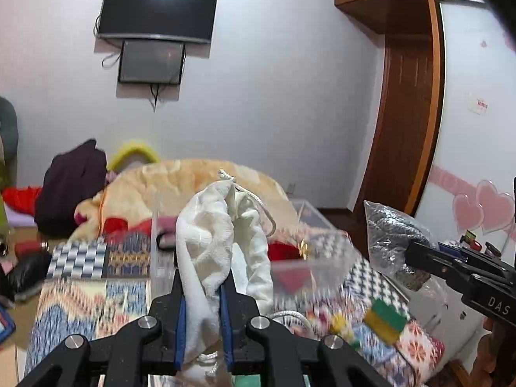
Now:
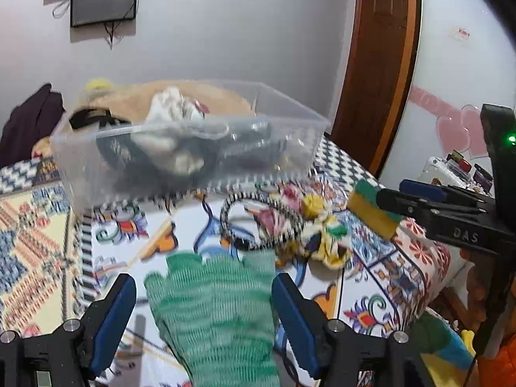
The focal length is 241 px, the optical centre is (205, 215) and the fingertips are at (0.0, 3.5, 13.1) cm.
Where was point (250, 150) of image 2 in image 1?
[292, 269]
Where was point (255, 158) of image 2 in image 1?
[296, 278]
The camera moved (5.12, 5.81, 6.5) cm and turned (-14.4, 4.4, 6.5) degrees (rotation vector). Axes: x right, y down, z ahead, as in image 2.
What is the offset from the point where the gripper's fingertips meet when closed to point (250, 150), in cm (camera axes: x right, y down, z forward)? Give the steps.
In image 1: (292, 269)
Lens distortion: too large to triangulate
Depth by eye ≈ 20.9 cm
Right of the camera ≈ 4.1 cm
Down from the camera ≈ -5.9 cm
Offset = (right, down, depth) - fingertips = (4.1, -5.9, 20.9) - (0.0, 3.5, 13.1) = (4.1, -9.4, 7.8) cm
Between the fingers? no
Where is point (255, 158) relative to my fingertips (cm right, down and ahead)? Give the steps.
In image 1: (296, 278)
Lens distortion: too large to triangulate
Depth by eye ≈ 21.7 cm
Right of the camera ≈ 4.7 cm
Down from the camera ≈ -5.3 cm
Offset = (right, down, depth) - fingertips = (4.7, -5.3, 21.7) - (0.0, 3.5, 13.1) = (4.7, -8.8, 8.6) cm
Between the fingers? no
